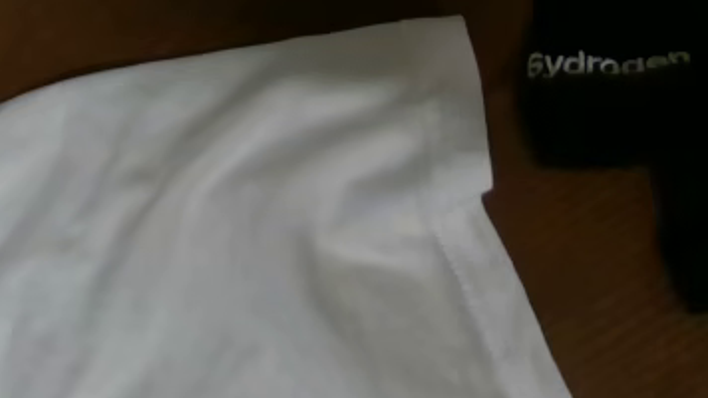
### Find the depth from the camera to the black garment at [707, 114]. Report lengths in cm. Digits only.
22.3

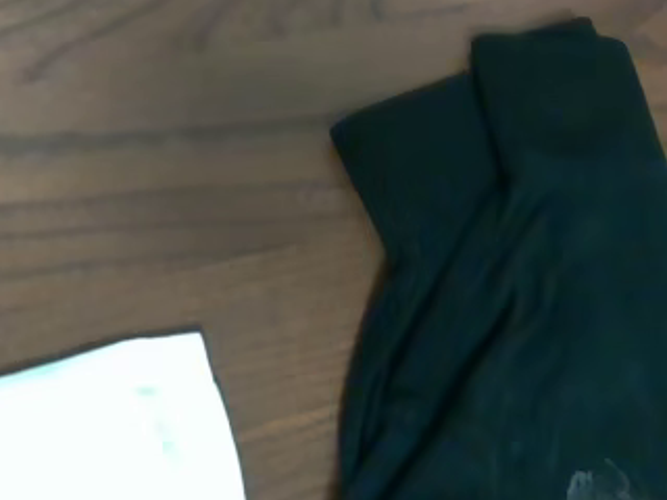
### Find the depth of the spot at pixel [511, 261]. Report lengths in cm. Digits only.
30.7

